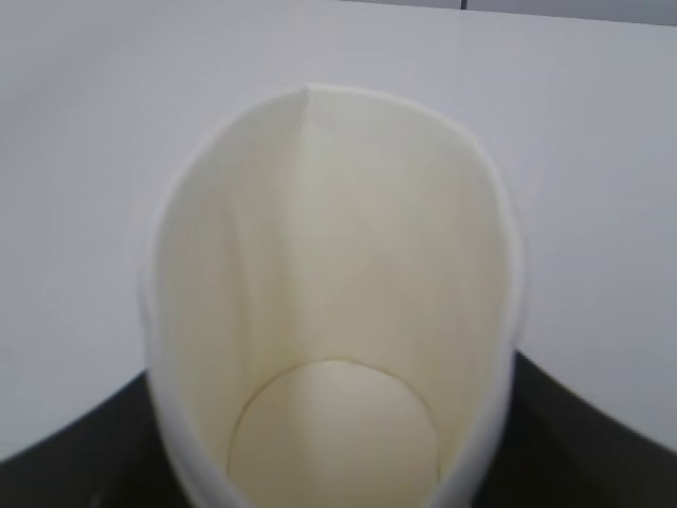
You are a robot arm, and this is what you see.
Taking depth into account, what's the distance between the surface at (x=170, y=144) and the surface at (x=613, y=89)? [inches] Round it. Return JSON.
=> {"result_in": 9}
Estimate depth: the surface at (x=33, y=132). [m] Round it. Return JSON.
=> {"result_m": 0.26}
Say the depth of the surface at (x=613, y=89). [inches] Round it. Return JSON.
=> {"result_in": 11}
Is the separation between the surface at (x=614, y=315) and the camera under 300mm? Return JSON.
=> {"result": true}
